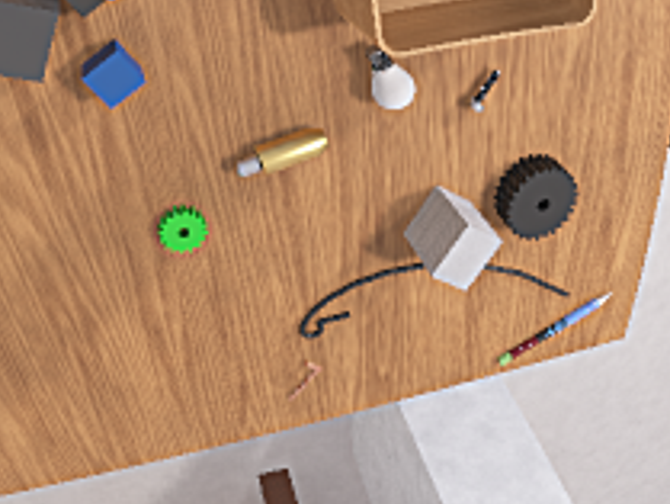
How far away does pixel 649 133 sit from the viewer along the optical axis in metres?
0.48

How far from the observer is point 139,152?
0.38m

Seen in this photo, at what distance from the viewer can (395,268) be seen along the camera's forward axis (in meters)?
0.48

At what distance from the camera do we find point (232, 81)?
14.76 inches

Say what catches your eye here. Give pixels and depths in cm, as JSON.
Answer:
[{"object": "block", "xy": [113, 75], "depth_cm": 33.0}, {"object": "bulb", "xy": [389, 81], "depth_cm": 38.1}, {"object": "gear", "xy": [187, 226], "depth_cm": 40.6}]

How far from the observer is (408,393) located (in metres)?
0.56

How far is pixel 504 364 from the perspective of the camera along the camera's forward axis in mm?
577

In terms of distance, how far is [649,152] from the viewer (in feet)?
1.61
